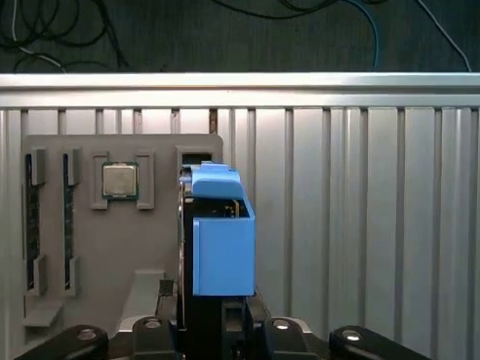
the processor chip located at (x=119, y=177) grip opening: 3.5 cm
